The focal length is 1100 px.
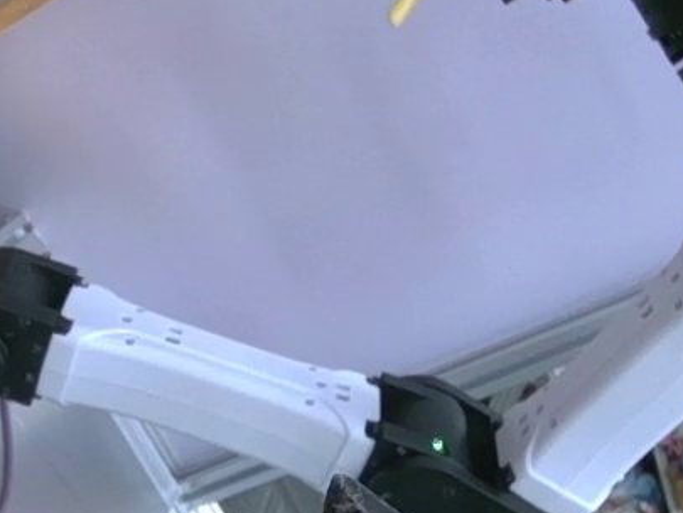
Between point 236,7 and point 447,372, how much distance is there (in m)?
0.340

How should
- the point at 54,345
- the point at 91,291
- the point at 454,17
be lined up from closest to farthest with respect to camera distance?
the point at 54,345 → the point at 91,291 → the point at 454,17

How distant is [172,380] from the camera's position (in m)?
0.585

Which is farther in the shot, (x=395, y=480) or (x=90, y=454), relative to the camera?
(x=90, y=454)

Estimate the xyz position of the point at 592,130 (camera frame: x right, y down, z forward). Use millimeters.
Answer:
(177, -90, 868)

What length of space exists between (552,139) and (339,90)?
0.531ft

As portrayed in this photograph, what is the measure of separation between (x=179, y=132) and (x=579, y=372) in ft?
1.361

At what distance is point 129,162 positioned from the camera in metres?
0.913

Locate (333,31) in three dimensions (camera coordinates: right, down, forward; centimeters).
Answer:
(-1.1, -16.9, 86.2)

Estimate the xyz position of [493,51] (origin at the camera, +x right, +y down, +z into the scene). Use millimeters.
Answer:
(105, -148, 855)

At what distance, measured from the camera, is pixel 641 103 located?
33.81 inches

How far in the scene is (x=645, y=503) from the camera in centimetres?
572.1

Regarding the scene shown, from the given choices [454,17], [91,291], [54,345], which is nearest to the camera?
[54,345]

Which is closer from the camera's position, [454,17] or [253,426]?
[253,426]

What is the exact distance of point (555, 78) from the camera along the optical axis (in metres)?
0.858

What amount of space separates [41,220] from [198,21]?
0.724 feet

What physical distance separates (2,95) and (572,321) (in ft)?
1.637

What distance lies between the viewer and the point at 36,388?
589 mm

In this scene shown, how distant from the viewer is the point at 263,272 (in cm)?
93.2

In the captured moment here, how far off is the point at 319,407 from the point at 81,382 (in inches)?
5.13

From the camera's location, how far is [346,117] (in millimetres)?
882

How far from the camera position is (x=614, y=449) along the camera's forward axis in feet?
1.975
